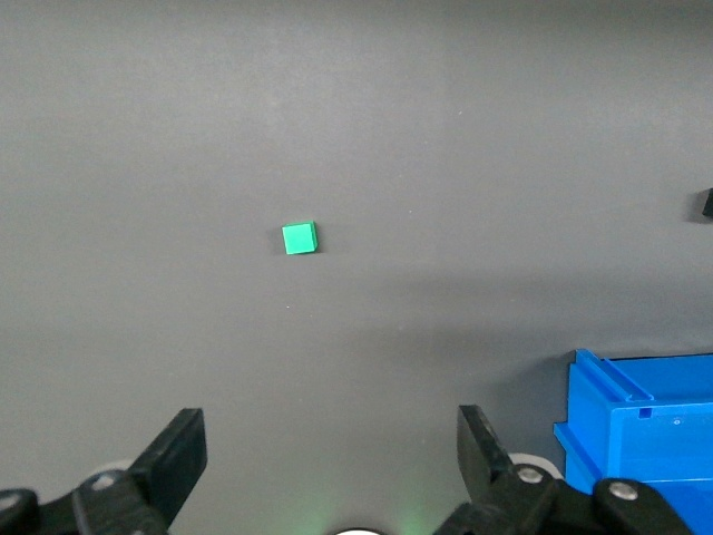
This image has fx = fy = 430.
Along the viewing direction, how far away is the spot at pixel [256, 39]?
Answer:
52.7 centimetres
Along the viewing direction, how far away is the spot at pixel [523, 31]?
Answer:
51.5 centimetres
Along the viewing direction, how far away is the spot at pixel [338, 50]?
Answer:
52.7 centimetres
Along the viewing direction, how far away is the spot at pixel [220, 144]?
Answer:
55.7 centimetres
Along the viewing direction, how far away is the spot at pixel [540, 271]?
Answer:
58.1 centimetres
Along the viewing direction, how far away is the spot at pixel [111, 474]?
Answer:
11.0 centimetres
